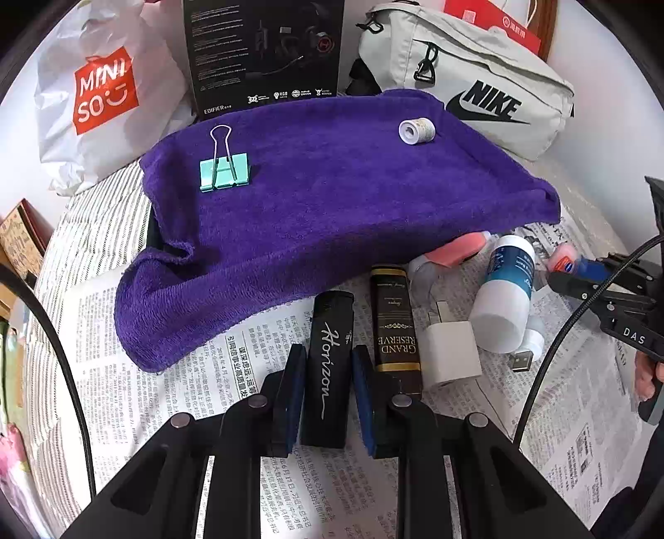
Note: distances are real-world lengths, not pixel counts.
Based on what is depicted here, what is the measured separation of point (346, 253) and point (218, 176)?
0.136 m

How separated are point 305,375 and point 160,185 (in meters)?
0.165

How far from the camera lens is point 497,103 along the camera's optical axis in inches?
9.09

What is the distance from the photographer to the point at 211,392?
0.114m

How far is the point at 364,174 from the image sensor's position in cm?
20.1

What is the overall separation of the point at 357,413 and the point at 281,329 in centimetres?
6.0

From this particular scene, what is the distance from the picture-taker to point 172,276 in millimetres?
114

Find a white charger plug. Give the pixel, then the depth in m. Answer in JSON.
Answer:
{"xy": [450, 353], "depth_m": 0.105}

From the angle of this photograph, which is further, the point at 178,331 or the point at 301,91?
the point at 301,91

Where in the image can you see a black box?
(266, 54)

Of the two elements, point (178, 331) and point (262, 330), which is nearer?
point (178, 331)

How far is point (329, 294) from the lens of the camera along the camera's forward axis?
136 mm

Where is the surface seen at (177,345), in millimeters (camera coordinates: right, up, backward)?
(-77, -29, -112)

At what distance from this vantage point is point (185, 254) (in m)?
0.132

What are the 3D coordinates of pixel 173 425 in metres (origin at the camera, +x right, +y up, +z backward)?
(-0.049, -0.043, -0.061)

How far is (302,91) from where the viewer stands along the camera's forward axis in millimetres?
294

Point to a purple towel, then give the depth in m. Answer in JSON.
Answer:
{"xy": [332, 195], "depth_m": 0.184}

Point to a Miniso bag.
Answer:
(104, 91)

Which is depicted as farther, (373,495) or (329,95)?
(329,95)

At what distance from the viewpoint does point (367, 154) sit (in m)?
0.221

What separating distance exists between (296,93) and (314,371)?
0.374 meters

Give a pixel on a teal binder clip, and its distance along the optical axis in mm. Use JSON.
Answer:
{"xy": [224, 168], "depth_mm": 179}

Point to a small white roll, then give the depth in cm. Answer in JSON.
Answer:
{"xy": [416, 129], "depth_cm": 22.2}
